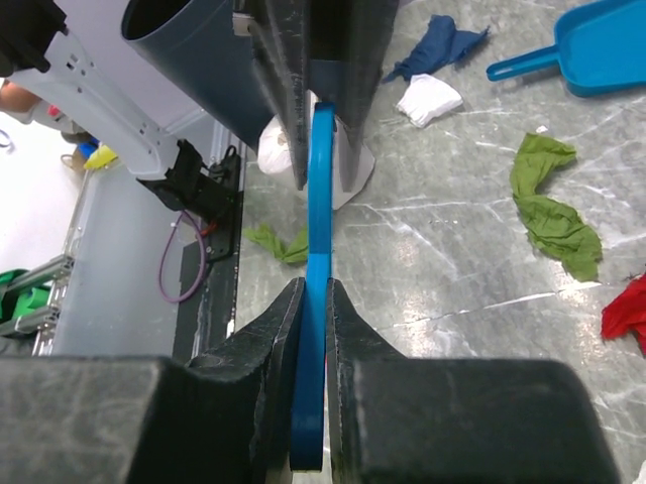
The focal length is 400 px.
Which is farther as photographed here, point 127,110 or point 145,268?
point 145,268

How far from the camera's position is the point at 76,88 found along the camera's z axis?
1.332 feet

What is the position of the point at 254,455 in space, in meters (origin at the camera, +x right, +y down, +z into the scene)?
(-0.012, 0.034, 0.063)

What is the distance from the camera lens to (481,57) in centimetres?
50.7

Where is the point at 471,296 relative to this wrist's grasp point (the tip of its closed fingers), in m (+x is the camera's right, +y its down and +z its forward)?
(0.147, 0.039, 0.248)

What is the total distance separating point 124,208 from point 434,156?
27.07 inches

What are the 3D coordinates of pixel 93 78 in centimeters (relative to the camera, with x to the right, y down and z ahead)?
(-25.3, -17.3, 42.0)

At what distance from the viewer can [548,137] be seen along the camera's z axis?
1.333 feet

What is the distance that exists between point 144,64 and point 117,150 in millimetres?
356

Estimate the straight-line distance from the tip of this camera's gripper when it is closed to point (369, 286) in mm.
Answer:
321

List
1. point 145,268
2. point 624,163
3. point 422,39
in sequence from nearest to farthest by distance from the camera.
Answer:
1. point 624,163
2. point 422,39
3. point 145,268

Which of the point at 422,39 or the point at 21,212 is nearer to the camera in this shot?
the point at 422,39

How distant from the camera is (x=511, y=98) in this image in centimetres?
46.1

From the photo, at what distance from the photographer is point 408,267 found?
17.58 inches

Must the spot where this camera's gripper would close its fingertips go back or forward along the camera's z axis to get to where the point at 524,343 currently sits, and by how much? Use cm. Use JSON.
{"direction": "forward", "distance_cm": 20.7}

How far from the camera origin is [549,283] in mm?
364

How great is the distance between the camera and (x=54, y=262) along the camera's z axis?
903 mm

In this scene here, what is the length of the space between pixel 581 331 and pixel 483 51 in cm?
36.4

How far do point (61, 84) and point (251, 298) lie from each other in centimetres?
33.0

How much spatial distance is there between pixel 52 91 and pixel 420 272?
425 mm

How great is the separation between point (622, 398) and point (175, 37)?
0.54m

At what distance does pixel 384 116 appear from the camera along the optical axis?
21.98 inches

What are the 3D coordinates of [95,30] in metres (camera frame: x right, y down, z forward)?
(-0.410, -0.366, 0.686)

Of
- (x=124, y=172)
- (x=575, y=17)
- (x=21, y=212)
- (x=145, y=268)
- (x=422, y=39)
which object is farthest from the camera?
(x=21, y=212)

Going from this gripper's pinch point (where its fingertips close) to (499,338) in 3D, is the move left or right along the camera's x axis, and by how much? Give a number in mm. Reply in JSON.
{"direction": "right", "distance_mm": 163}

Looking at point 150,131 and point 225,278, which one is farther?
point 225,278

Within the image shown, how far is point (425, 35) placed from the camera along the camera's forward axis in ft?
1.83
